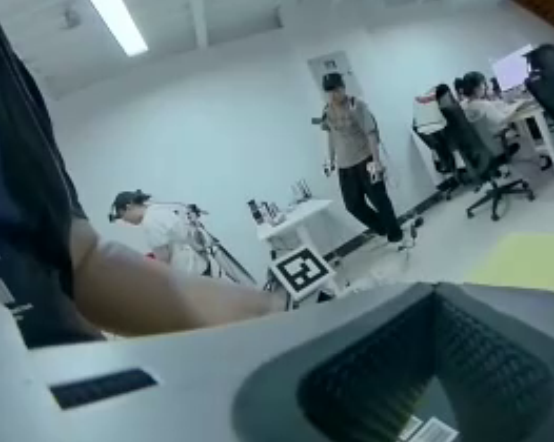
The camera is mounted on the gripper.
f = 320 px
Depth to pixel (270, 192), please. It's 3.51 meters away.
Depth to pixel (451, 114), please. It's 2.07 meters away.
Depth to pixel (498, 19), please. It's 3.53 meters away.
